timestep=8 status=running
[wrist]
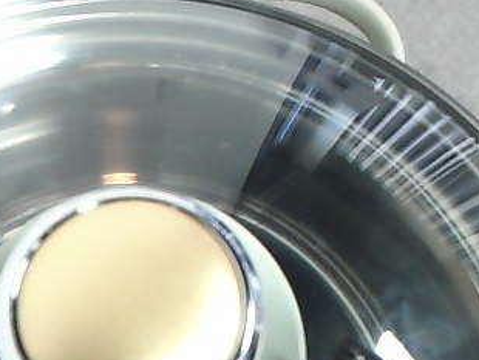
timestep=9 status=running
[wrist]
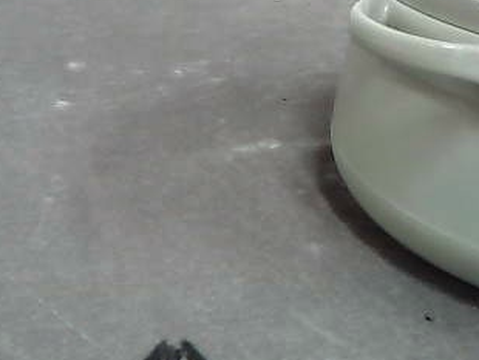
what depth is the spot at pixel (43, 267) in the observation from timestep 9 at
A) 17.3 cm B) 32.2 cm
B
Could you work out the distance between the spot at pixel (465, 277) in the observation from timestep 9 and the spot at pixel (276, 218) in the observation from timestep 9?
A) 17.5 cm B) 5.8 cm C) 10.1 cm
C
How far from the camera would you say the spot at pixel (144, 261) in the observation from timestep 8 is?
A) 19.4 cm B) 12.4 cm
B
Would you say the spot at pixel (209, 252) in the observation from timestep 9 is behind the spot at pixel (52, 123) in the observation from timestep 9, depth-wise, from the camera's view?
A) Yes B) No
B
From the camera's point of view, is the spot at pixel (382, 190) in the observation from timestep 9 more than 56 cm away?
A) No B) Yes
A
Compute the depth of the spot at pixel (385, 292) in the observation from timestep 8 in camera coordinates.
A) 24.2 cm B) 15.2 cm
A
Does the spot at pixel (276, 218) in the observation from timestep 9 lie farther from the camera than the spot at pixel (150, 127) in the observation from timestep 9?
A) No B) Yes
A
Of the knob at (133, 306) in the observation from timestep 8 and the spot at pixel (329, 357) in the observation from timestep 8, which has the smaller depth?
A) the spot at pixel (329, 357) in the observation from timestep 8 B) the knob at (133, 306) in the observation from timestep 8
B
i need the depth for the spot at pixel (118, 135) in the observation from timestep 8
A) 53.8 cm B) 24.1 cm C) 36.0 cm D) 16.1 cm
B
